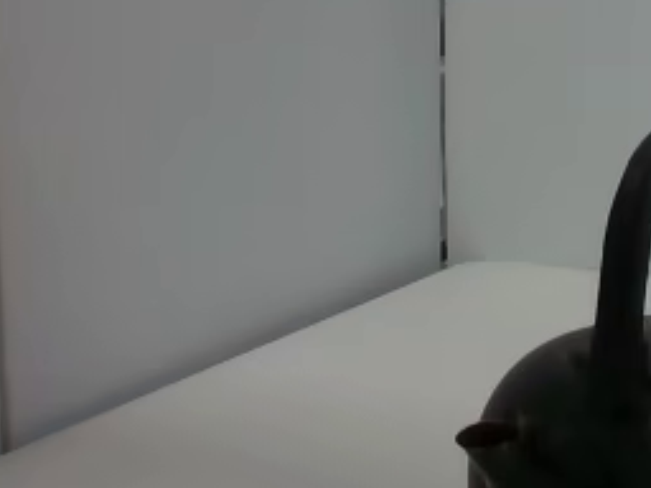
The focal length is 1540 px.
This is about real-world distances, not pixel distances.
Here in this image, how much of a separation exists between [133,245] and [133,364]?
5.7 cm

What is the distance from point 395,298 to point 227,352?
142mm

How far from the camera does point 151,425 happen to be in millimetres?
697

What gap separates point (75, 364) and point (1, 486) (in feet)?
0.279

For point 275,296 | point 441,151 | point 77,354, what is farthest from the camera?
point 441,151

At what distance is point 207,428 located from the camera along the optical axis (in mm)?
690

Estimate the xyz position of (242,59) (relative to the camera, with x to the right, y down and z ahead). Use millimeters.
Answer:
(-42, -93, 779)

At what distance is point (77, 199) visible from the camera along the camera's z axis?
2.260ft

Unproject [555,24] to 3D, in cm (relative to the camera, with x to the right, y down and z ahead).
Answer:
(13.7, -13.2, 91.6)

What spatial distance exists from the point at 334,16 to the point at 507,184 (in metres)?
0.177

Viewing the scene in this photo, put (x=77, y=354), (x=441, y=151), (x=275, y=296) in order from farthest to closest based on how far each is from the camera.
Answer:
(x=441, y=151) > (x=275, y=296) > (x=77, y=354)

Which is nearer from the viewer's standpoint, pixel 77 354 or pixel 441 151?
pixel 77 354

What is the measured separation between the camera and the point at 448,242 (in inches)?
38.84

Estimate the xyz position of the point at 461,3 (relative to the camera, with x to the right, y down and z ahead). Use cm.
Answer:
(8.4, -14.8, 94.4)

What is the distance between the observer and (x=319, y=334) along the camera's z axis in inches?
32.91

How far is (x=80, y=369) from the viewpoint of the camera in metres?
0.704

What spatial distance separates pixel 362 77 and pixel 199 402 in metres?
0.241

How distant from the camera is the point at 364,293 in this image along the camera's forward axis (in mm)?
906

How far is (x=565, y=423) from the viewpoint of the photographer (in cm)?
43.4

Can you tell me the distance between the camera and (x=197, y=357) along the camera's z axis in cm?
77.6

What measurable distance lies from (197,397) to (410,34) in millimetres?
294
